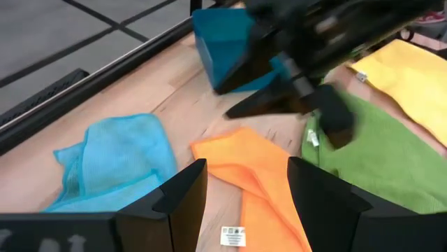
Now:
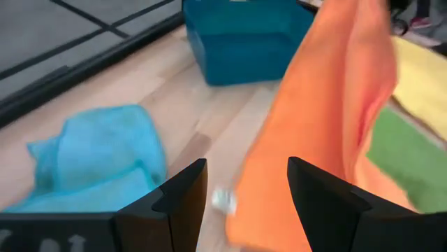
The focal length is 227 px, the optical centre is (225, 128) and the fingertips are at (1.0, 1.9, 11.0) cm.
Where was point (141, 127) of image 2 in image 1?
[154, 136]
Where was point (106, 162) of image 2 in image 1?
[124, 168]
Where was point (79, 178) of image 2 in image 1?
[101, 183]
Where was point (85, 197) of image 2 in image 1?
[106, 201]
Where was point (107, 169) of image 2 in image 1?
[125, 176]
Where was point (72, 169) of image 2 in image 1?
[94, 175]
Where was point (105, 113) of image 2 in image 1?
[122, 122]
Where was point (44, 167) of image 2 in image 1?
[70, 174]
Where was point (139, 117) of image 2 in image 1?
[152, 125]
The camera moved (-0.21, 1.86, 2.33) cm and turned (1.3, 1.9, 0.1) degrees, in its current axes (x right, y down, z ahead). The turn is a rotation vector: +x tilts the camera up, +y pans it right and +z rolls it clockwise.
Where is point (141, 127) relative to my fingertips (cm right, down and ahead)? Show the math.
Match in image 1: (154, 136)
Lens distortion: small
With the camera's turn undone = (154, 136) rotated by (-1.3, -1.9, -0.1) degrees = (146, 141)
Disparity in y = 141 - 127 = 14 px
Pixels from centre = 141 - 128 = 13 px
Depth = (focal length × move down - pixels from centre × move ahead) / disparity = (227 × 1.86 - 13 × 2.33) / 14 = (422.22 - 30.29) / 14 = 391.93 / 14 = 28.0 cm
Right of the camera = (x - centre x) × depth / focal length = (141 - 225) × 28.0 / 227 = -10.4 cm
Down from the camera = (y - centre y) × depth / focal length = (127 - 128) × 28.0 / 227 = -0.1 cm
From the fingertips = (right, down, depth) - fingertips = (-10.4, -0.1, 28.0) - (1.0, 1.9, 11.0) = (-11.4, -2.0, 17.0) cm
Between the fingers? no
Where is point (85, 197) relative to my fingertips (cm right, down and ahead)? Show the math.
Match in image 1: (106, 201)
Lens distortion: small, but there's too little parallax to triangulate reliably
Estimated depth ≈ 21.1 cm
Right of the camera ≈ -13.2 cm
Down from the camera ≈ 6.4 cm
From the fingertips = (right, down, depth) - fingertips = (-13.2, 6.4, 21.1) - (1.0, 1.9, 11.0) = (-14.2, 4.5, 10.1) cm
Between the fingers? no
